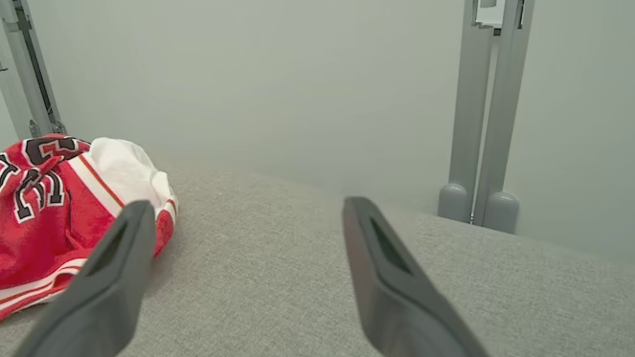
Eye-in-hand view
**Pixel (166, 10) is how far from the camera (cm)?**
86.5

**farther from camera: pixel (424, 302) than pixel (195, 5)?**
no

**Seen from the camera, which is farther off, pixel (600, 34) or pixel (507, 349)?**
pixel (600, 34)

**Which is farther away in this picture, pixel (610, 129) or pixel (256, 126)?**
pixel (256, 126)

